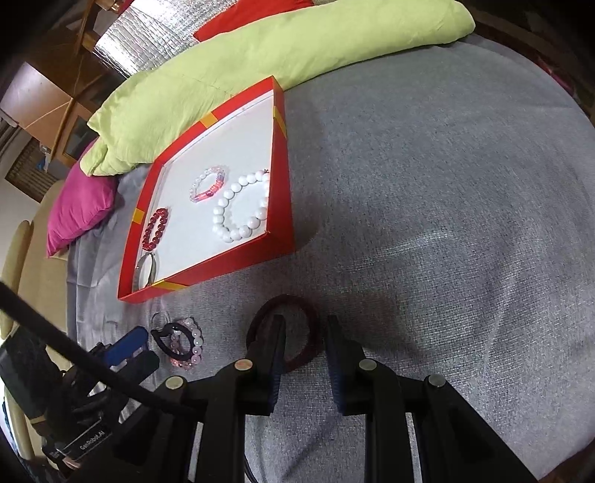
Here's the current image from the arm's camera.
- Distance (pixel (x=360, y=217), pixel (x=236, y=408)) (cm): 13
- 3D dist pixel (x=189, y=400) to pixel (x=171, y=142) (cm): 44
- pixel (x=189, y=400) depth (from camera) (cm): 6
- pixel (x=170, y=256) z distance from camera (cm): 23
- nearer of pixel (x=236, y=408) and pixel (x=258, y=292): pixel (x=236, y=408)
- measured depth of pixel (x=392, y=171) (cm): 15
